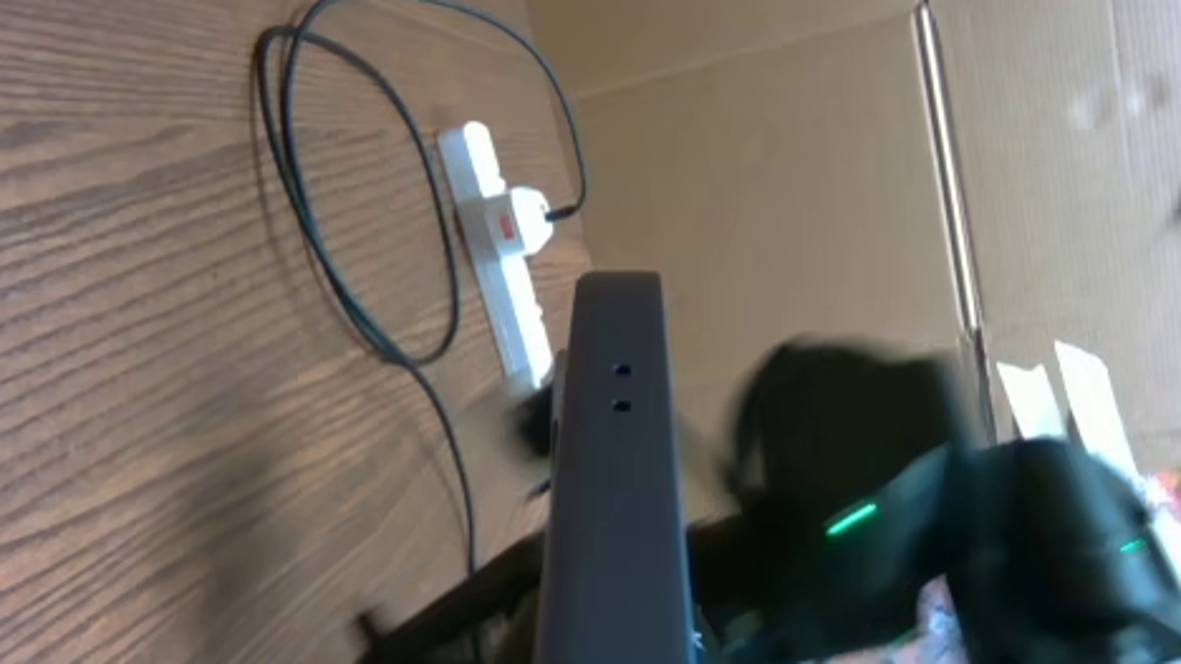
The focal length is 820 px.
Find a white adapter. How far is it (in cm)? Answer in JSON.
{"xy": [500, 213], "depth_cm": 60.8}
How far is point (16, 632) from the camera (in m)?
0.23
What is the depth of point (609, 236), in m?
1.03
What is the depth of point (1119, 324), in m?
0.94
